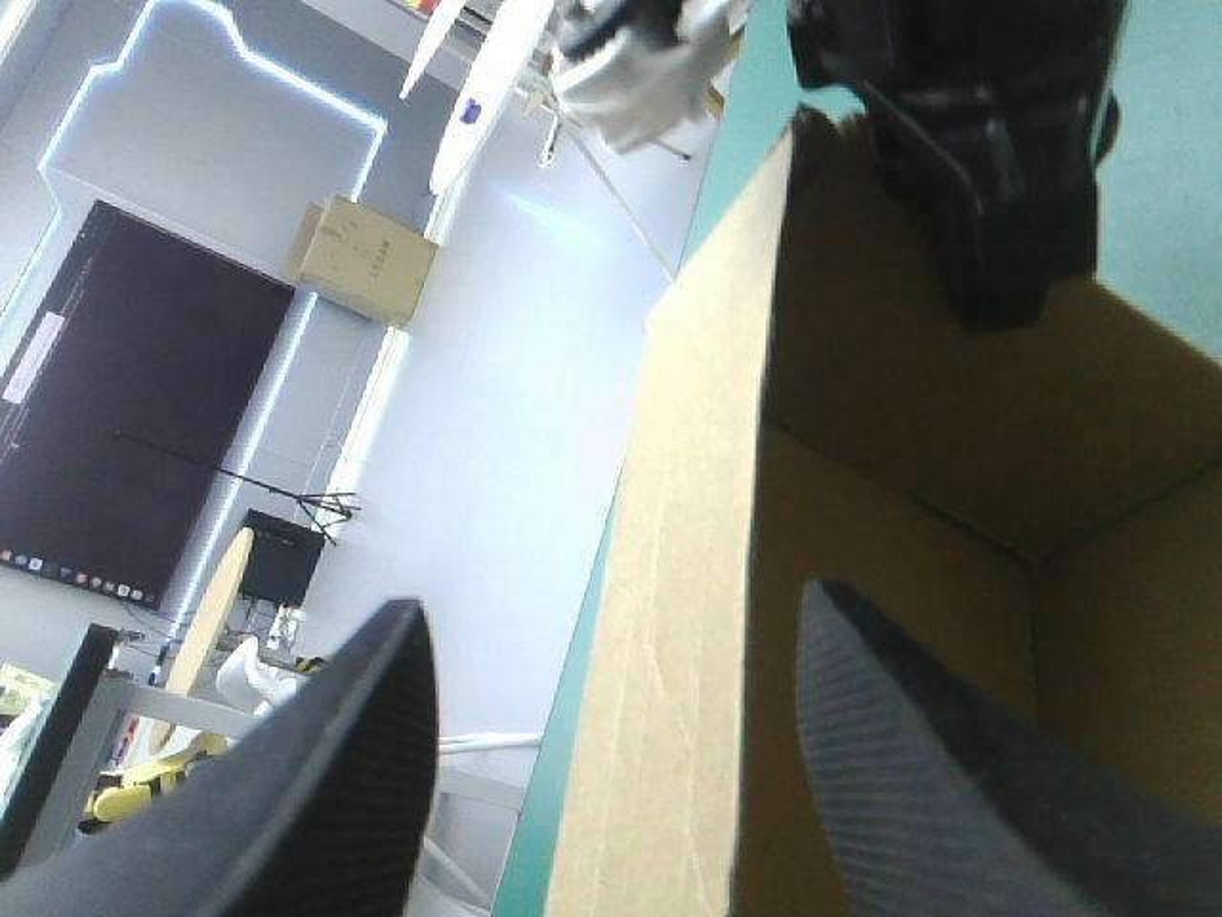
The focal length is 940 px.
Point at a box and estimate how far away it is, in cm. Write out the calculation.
Pixel: (363, 258)
Edges: (298, 231), (422, 286)
Size in pixels = √((422 - 298)² + (286 - 231)²) = 136 px
True size ≈ 85.4 cm
Distance = focal length × true size / size in pixels = 940 × 85.4 / 136 = 590.3 cm
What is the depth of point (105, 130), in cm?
581.8
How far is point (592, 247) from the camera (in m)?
4.11
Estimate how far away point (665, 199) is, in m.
3.69
